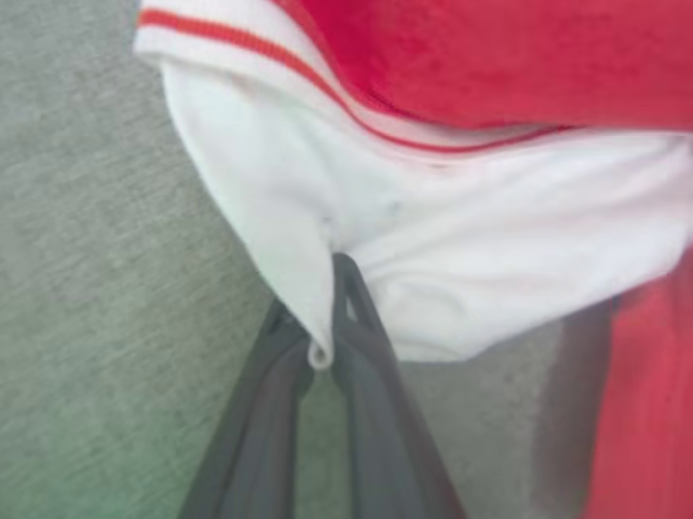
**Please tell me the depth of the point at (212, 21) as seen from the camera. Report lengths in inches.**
I'd estimate 2.6 inches.

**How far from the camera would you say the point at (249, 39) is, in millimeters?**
67 millimeters or so.

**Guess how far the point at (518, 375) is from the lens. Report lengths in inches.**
Around 4.0 inches.

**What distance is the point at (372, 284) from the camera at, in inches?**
Looks like 3.7 inches.

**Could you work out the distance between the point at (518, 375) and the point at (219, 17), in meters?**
The distance is about 0.100 meters.

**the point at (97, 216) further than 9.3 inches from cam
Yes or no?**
No.

